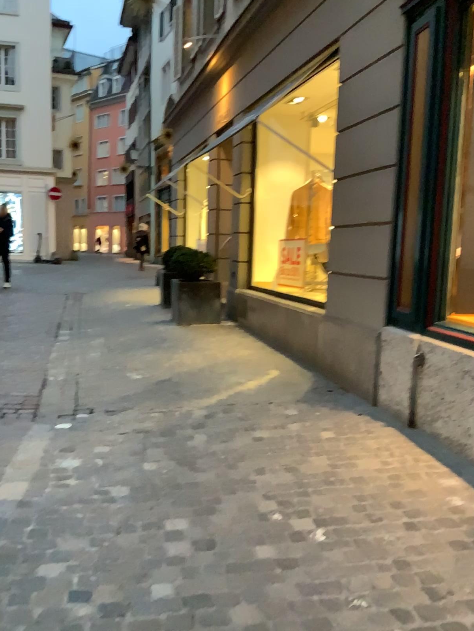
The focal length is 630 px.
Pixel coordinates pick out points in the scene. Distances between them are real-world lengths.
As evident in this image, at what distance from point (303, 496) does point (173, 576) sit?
930 millimetres

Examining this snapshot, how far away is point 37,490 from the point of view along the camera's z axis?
304 centimetres

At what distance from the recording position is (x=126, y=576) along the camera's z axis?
2304mm

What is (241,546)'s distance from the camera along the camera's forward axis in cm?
255

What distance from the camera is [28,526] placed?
2.66 metres

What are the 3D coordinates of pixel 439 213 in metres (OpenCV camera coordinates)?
(1.33, -0.67, 4.15)

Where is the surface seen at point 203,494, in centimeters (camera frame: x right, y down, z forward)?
(-17, 88, 307)

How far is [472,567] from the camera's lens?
7.88ft

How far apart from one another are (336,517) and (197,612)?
942 millimetres

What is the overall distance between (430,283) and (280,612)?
8.80 feet

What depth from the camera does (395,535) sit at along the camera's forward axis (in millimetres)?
2661

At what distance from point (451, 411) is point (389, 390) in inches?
28.9

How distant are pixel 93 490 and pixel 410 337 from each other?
7.51 feet

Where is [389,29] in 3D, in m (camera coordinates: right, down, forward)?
(1.13, -2.12, 4.74)

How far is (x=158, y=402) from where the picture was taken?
4.63 metres

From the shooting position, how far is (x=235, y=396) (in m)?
4.83

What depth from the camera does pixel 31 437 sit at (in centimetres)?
380
